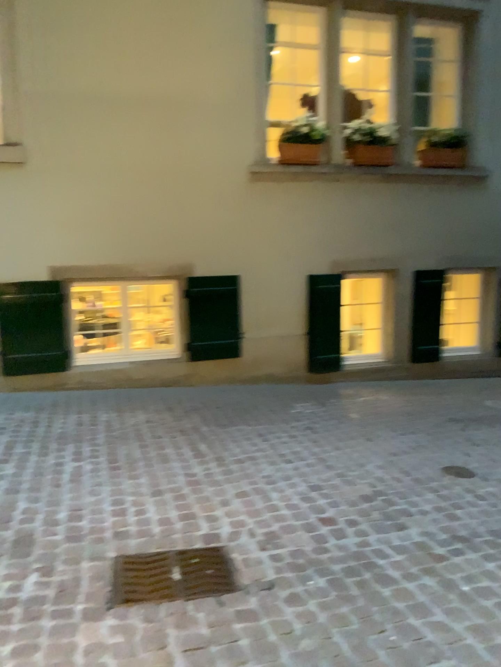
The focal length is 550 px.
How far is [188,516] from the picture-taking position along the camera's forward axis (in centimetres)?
277

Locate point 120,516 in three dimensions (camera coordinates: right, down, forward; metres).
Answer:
(-0.64, 0.94, 2.73)

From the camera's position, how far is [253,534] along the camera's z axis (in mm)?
2604

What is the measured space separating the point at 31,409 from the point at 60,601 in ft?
8.45

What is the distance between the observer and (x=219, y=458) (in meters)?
3.51

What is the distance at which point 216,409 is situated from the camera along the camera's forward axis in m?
4.57

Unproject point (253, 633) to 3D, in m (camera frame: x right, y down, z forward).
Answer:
(0.01, 1.05, 1.89)

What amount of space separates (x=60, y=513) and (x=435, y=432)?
2.72 meters

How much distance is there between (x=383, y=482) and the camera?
10.5 ft

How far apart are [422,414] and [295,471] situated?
171 centimetres

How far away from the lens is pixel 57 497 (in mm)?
2895

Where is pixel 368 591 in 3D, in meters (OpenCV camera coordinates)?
(0.46, 1.03, 2.14)

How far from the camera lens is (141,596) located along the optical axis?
2096 mm

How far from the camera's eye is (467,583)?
7.23ft

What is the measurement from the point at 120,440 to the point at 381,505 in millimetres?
1799

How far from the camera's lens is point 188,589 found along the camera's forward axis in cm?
216
